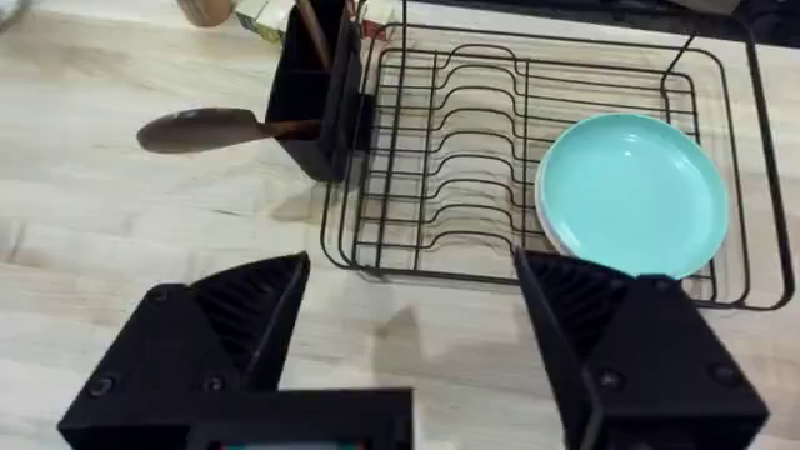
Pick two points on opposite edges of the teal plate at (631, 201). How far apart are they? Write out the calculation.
Actual size ≈ 18.1 cm
Edges: (542, 163), (728, 224)
Size in pixels = sqrt((728 - 542)^2 + (224 - 163)^2) = 196 px
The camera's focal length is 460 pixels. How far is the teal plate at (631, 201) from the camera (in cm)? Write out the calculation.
Depth = focal length * actual size / size in pixels = 460 * 18.1 / 196 = 42.5 cm
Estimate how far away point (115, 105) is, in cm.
54.7
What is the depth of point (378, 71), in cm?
55.0
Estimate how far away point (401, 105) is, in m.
0.54
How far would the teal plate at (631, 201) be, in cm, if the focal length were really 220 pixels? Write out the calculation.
Depth = focal length * actual size / size in pixels = 220 * 18.1 / 196 = 20.3 cm
